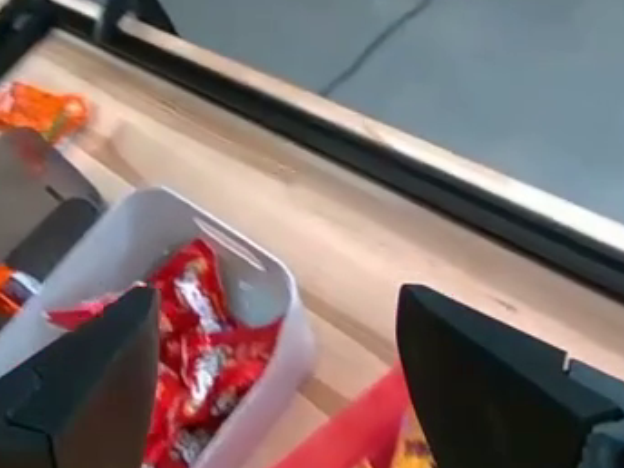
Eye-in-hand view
point (579,202)/point (456,209) farther from lens = point (579,202)
point (131,421)/point (537,305) farther from lens = point (537,305)
point-to-point distance point (537,305)–point (423,258) = 6.8 centimetres
point (423,258) camera distance = 37.6 centimetres
point (590,131) distance from lens = 137.6 centimetres
